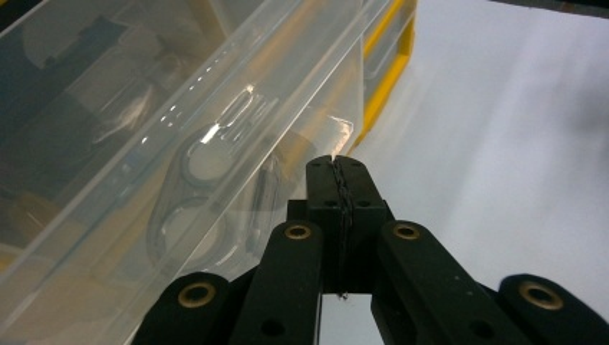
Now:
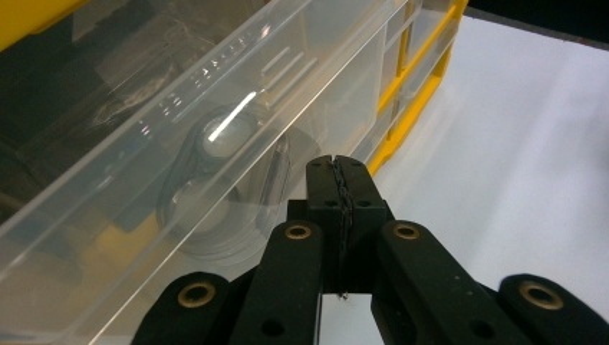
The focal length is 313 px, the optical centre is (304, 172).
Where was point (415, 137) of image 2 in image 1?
[387, 116]
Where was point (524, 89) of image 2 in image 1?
[493, 60]
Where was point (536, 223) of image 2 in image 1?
[505, 190]
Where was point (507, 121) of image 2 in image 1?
[476, 93]
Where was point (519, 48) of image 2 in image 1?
[486, 19]
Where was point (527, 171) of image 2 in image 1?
[496, 140]
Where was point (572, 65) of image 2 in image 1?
[539, 31]
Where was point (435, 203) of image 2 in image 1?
[408, 179]
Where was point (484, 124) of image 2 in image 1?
[454, 97]
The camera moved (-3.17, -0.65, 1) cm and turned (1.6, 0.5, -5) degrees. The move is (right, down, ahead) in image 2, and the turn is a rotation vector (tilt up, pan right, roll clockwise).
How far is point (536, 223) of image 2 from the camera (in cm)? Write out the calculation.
Same point in image 1: (505, 190)
Lens distortion: small
Corrected for the turn = (505, 190) rotated by (-1.6, -0.5, 5) degrees = (499, 216)
Shift in x = 499 - 536 = -37 px
Pixels from centre = 499 - 304 = 195 px
Depth = (focal length · move right - pixels from centre · move ahead) / shift = (313 · (-3.17) - 195 · 1) / (-37) = (-992.21 - 195) / (-37) = -1187.21 / (-37) = 32.1 cm
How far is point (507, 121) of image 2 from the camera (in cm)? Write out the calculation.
Same point in image 1: (476, 93)
Lens distortion: small
Corrected for the turn = (476, 93) rotated by (-1.6, -0.5, 5) degrees = (477, 118)
Shift in x = 477 - 507 = -30 px
Pixels from centre = 477 - 304 = 173 px
Depth = (focal length · move right - pixels from centre · move ahead) / shift = (313 · (-3.17) - 173 · 1) / (-30) = (-992.21 - 173) / (-30) = -1165.21 / (-30) = 38.8 cm
